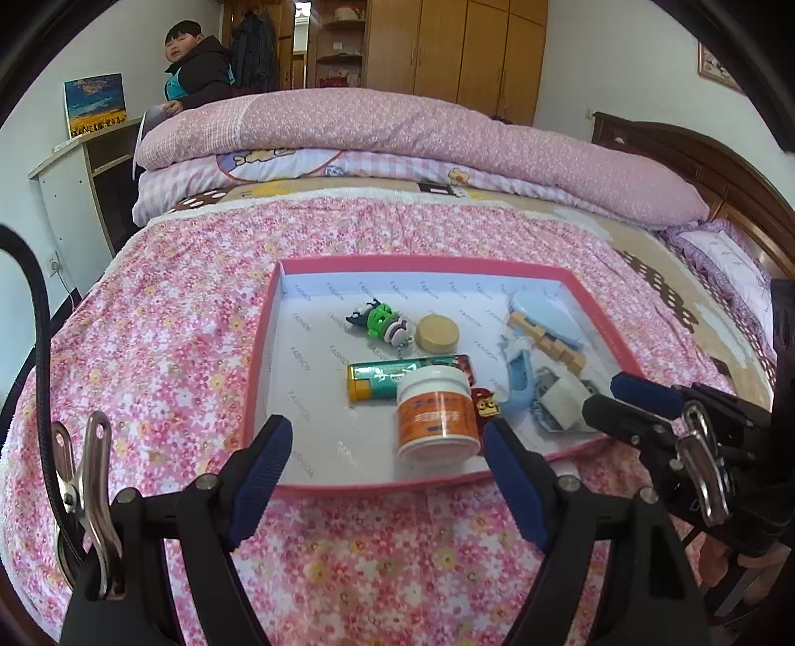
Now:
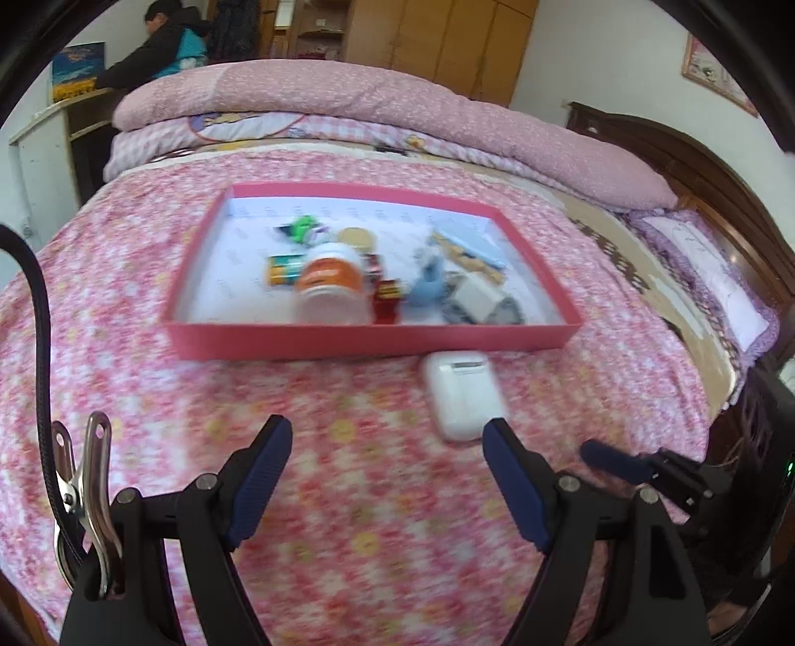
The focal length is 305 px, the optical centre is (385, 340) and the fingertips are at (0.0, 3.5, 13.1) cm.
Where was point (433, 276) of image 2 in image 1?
[526, 381]
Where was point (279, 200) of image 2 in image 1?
[340, 275]
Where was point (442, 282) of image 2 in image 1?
[534, 386]
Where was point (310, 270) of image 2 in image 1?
[414, 409]
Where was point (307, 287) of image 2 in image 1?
[416, 434]
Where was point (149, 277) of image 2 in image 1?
[201, 380]
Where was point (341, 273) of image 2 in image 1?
[455, 415]
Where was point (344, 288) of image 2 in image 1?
[459, 434]
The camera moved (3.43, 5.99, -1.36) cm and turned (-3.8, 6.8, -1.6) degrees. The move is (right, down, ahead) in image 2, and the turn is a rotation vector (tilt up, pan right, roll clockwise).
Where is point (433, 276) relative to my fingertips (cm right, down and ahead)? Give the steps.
Match in image 1: (526, 381)
Lens distortion: small
Without the rotation = (526, 381) rotated by (3.8, -6.8, 1.6) degrees = (483, 362)
Shift in y = 362 − 276 = 86 px
Pixels from centre = 362 − 340 = 22 px
Depth = (focal length × move down − pixels from centre × move ahead) ÷ shift = (305 × 5.99 − 22 × (-1.36)) ÷ 86 = (1826.95 − (-29.92)) ÷ 86 = 1856.87 ÷ 86 = 21.6 cm
Right of the camera ≈ 3.5 cm
Down from the camera ≈ -4.7 cm
Offset = (right, down, depth) − fingertips = (3.5, -4.7, 21.6) − (0.0, 3.5, 13.1) = (3.5, -8.2, 8.5) cm
If I closed now, would that point be between the fingertips? no
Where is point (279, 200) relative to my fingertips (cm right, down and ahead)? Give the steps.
Match in image 1: (340, 275)
Lens distortion: too large to triangulate
Depth ≈ 24.8 cm
Right of the camera ≈ -9.7 cm
Down from the camera ≈ -12.9 cm
Offset = (right, down, depth) − fingertips = (-9.7, -12.9, 24.8) − (0.0, 3.5, 13.1) = (-9.7, -16.4, 11.7) cm
If I closed now, would that point be between the fingertips? no
